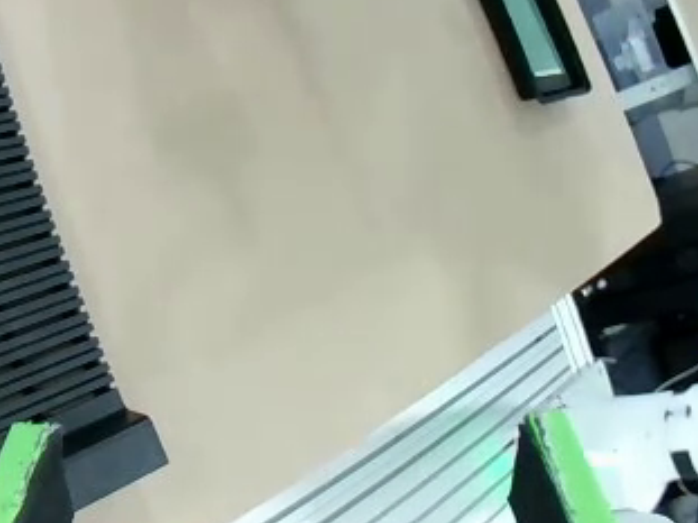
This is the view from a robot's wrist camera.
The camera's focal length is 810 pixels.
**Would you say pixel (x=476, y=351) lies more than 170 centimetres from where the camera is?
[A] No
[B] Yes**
A

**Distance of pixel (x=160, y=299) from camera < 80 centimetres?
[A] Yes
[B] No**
A

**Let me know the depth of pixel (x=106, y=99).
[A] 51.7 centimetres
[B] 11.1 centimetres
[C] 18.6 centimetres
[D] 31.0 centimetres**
A

